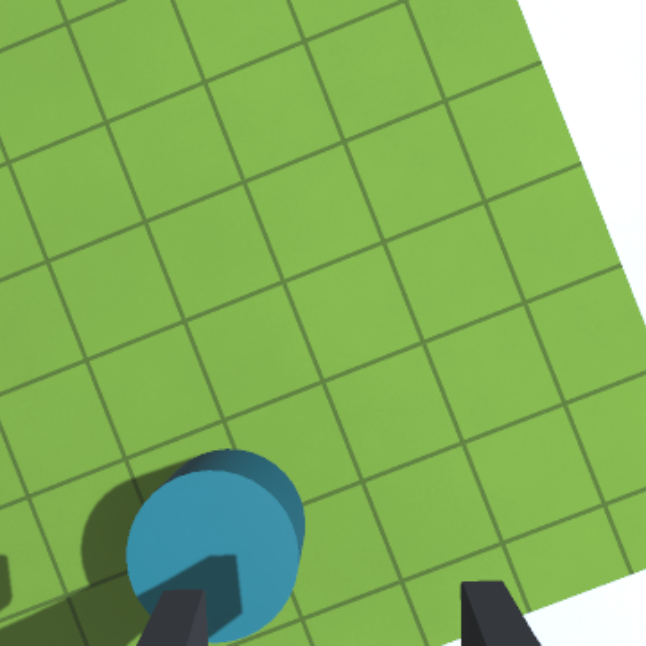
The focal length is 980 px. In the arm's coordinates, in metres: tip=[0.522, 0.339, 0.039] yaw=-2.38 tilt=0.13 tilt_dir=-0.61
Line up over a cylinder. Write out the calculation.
Cylinder: pixel (221, 541)
Going straight down, the gripper lands at: (340, 481)
Offset right in the picture ≈ -0.027 m
Offset up in the picture ≈ -0.006 m
Picture right, in the arm's axes = (cos(yaw), sin(yaw)) = (cos(-2.38), sin(-2.38)) = (-0.724, -0.690)
Picture up, in the arm's axes = (-sin(yaw), cos(yaw)) = (0.690, -0.724)
Move = offset right × picture right + offset up × picture up = -0.027 × (-0.724, -0.690) + (-0.006) × (0.690, -0.724) = (0.015, 0.023) m
Target = tip + move = (0.522, 0.339) + (0.015, 0.023) = (0.537, 0.362) m
Length of the move = √(0.015² + 0.023²) = 0.027 m
Lined up before moving (within 0.02 m)? 0.027 ≥ 0.02, so no
